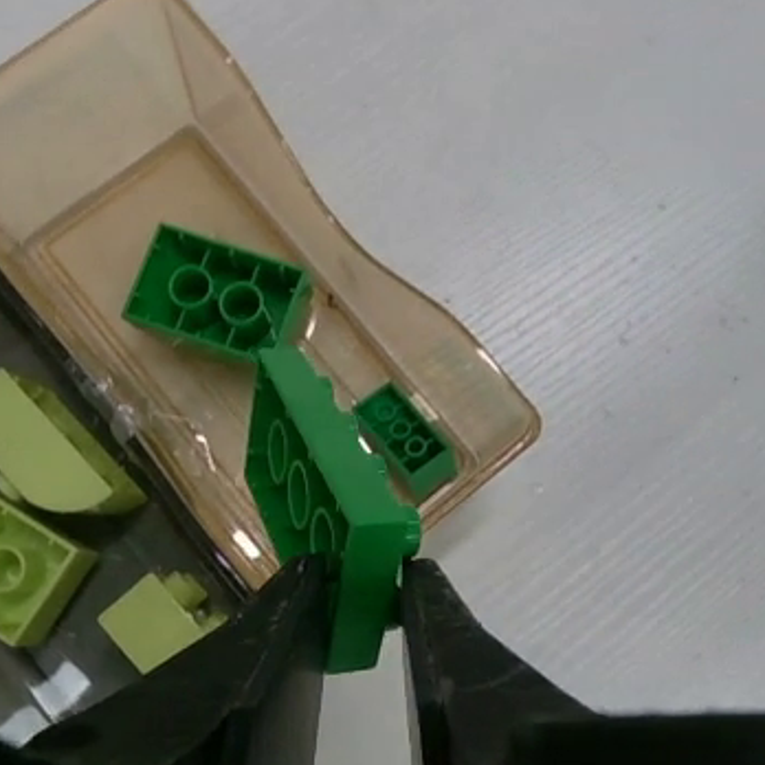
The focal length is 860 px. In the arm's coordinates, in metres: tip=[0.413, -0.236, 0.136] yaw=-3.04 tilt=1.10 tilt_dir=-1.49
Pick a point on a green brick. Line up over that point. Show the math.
Green brick: pixel (225, 302)
Spot straight below the gripper: (357, 574)
Offset right in the picture ≈ -0.039 m
Offset up in the picture ≈ 0.088 m
Picture right, in the arm's axes = (cos(yaw), sin(yaw)) = (cos(-3.04), sin(-3.04)) = (-0.995, -0.101)
Picture up, in the arm's axes = (-sin(yaw), cos(yaw)) = (0.101, -0.995)
Move = offset right × picture right + offset up × picture up = -0.039 × (-0.995, -0.101) + 0.088 × (0.101, -0.995) = (0.048, -0.084) m
New position = tip + move = (0.413, -0.236) + (0.048, -0.084) = (0.461, -0.320) m
Length of the move = √(0.048² + (-0.084)²) = 0.097 m
Already lined up (within 0.02 m)? 0.097 ≥ 0.02, so no
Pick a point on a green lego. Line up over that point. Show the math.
Green lego: pixel (5, 572)
Spot straight below the gripper: (357, 574)
Offset right in the picture ≈ -0.101 m
Offset up in the picture ≈ 0.009 m
Picture right, in the arm's axes = (cos(yaw), sin(yaw)) = (cos(-3.04), sin(-3.04)) = (-0.995, -0.101)
Picture up, in the arm's axes = (-sin(yaw), cos(yaw)) = (0.101, -0.995)
Move = offset right × picture right + offset up × picture up = -0.101 × (-0.995, -0.101) + 0.009 × (0.101, -0.995) = (0.101, 0.001) m
New position = tip + move = (0.413, -0.236) + (0.101, 0.001) = (0.514, -0.235) m
Length of the move = √(0.101² + 0.001²) = 0.101 m
Already lined up (within 0.02 m)? 0.101 ≥ 0.02, so no
